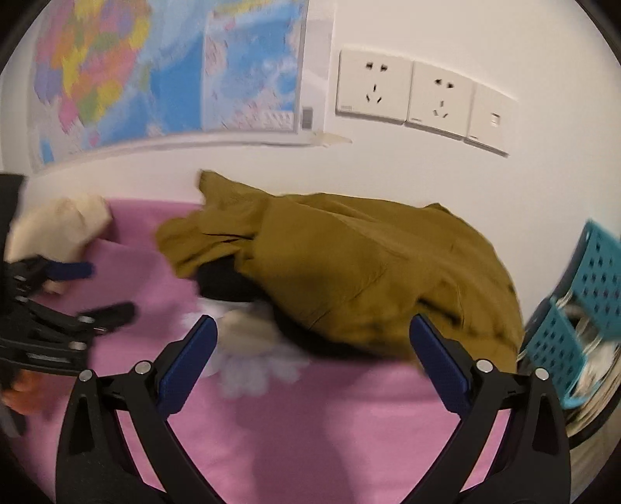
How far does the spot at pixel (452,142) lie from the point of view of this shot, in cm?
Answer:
Roughly 23.9 centimeters.
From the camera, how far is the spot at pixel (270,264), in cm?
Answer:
17.4 centimeters, roughly.
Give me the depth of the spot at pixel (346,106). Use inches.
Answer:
Depth: 9.5 inches.
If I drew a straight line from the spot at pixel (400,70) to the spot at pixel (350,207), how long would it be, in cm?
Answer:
Estimated: 17.9 centimeters.
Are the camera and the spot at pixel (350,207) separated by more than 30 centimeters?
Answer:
No
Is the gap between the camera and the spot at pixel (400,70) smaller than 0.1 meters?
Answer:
No
